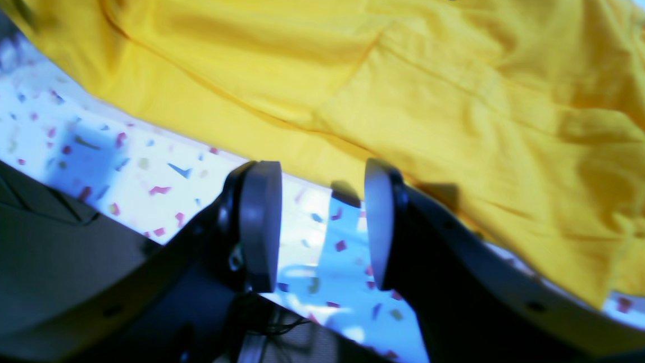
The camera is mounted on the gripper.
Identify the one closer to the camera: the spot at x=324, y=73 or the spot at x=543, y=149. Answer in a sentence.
For the spot at x=324, y=73 versus the spot at x=543, y=149, closer to the camera is the spot at x=543, y=149.
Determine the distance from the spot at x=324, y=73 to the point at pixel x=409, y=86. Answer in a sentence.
The direct distance between the spot at x=324, y=73 and the point at pixel x=409, y=86 works out to 0.069 m.
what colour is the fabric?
bright yellow
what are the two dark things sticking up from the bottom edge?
the gripper's fingers
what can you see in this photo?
a piece of yellow cloth on a speckled white and blue surface, some dark cables, and two black gripper fingers.
